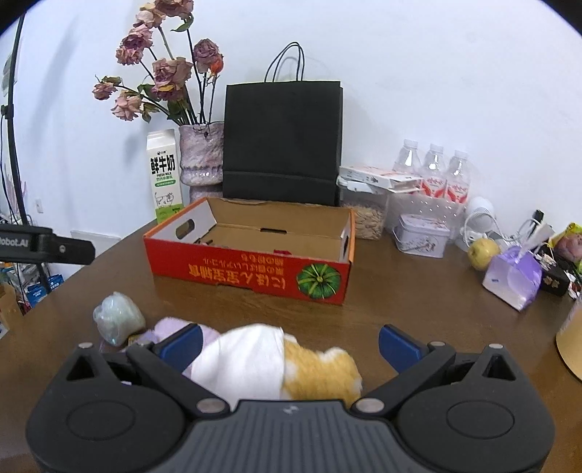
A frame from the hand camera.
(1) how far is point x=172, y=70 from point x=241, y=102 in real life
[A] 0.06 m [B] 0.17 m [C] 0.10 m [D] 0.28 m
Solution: [B] 0.17 m
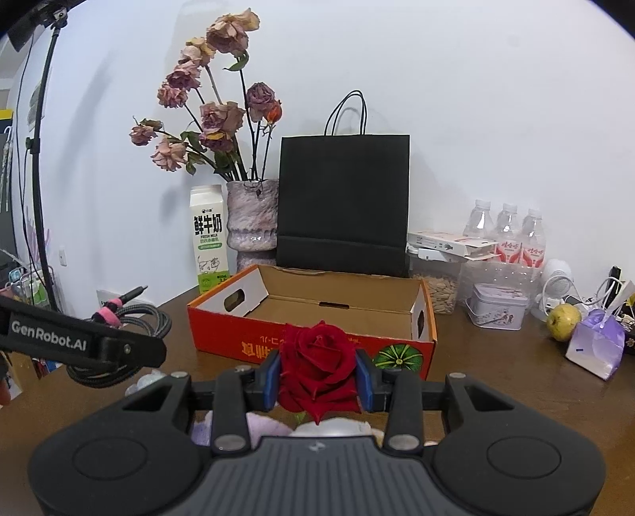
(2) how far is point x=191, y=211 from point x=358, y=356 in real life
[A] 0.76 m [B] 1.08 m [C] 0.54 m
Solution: [C] 0.54 m
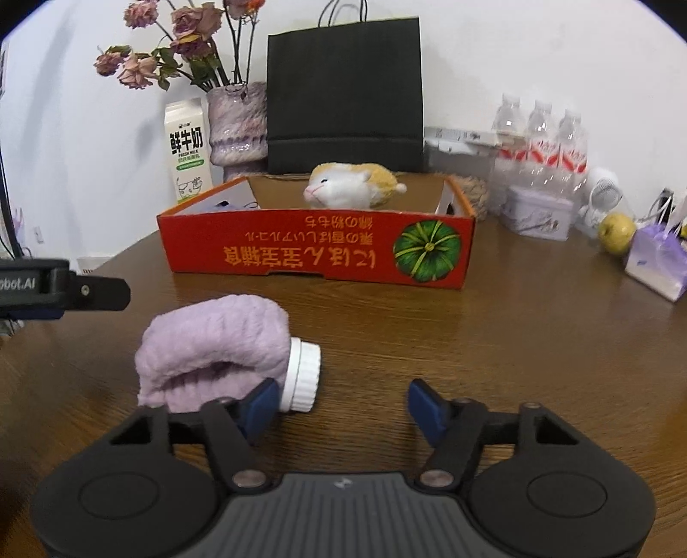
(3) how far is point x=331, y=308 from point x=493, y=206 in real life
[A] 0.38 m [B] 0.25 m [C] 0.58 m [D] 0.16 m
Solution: [A] 0.38 m
